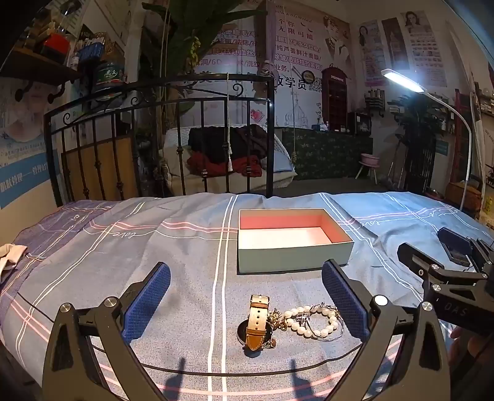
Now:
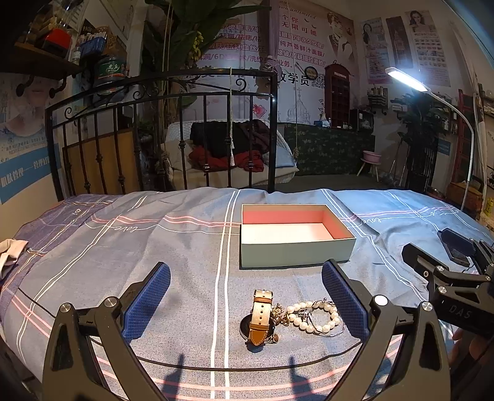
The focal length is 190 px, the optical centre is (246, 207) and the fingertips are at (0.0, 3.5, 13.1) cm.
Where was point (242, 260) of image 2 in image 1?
[240, 266]
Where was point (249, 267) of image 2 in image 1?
[246, 273]
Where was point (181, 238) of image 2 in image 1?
[179, 244]
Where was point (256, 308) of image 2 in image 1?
[252, 313]
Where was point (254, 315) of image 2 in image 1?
[251, 320]
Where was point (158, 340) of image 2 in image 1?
[156, 345]
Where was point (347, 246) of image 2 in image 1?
[345, 249]
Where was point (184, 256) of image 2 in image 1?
[181, 262]
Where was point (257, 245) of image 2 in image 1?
[255, 250]
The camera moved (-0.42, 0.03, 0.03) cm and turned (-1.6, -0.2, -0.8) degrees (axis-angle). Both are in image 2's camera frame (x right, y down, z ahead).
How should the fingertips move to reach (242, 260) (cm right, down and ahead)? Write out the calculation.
Match in image 1: (240, 266)
Lens distortion: small
With the camera's turn undone = (240, 266) rotated by (1.6, 0.2, 0.8) degrees = (240, 260)
Parallax in x = 240 - 242 = -2 px, too small to triangulate
Estimated depth ≈ 29.3 cm
Right of the camera ≈ -0.6 cm
Down from the camera ≈ 8.4 cm
Offset = (right, down, depth) - fingertips = (-0.6, 8.4, 29.3) - (0.0, 3.5, 13.1) = (-0.6, 4.9, 16.2) cm
Between the fingers? no
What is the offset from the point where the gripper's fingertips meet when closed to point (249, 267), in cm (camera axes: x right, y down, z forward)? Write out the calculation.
Match in image 1: (246, 273)
Lens distortion: small
With the camera's turn undone = (246, 273) rotated by (1.6, 0.2, 0.8) degrees = (246, 267)
Parallax in x = 246 - 249 = -3 px, too small to triangulate
Estimated depth ≈ 29.7 cm
Right of the camera ≈ 0.4 cm
Down from the camera ≈ 9.7 cm
Offset = (right, down, depth) - fingertips = (0.4, 9.7, 29.7) - (0.0, 3.5, 13.1) = (0.4, 6.2, 16.6) cm
Between the fingers? no
